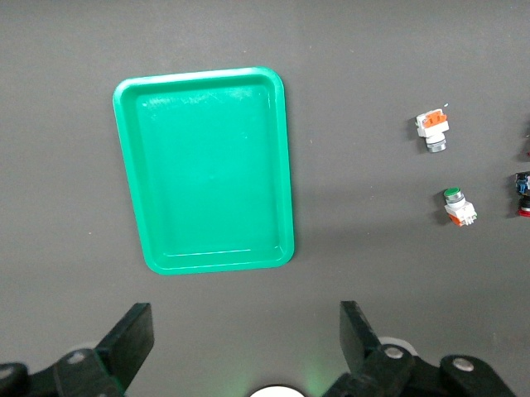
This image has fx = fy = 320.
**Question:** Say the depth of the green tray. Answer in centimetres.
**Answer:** ~48.9 cm

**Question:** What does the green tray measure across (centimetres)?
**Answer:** ~26.7 cm

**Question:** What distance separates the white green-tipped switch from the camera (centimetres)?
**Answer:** ~53.6 cm

